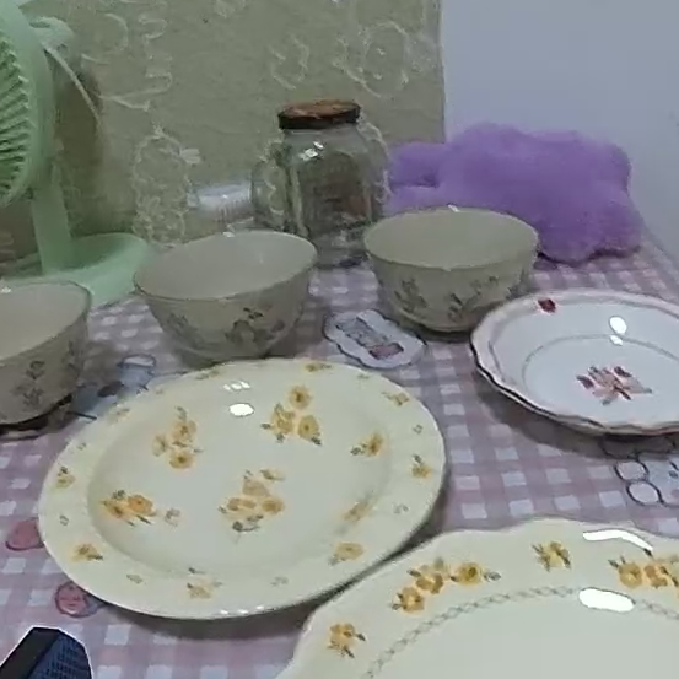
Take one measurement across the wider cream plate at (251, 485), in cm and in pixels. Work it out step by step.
Physical size ≈ 20.3 cm
Opposite edges: (41, 529), (443, 448)
Size in pixels = √((443 - 41)² + (529 - 448)²) = 410 px
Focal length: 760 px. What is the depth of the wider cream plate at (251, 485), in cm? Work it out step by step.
Distance = focal length · physical size / size in pixels = 760 · 20.3 / 410 = 37.6 cm
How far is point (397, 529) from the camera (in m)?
0.325
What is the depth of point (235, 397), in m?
0.442
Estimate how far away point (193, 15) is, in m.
0.634
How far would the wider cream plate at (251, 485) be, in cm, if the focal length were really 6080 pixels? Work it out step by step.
Distance = focal length · physical size / size in pixels = 6080 · 20.3 / 410 = 301.0 cm
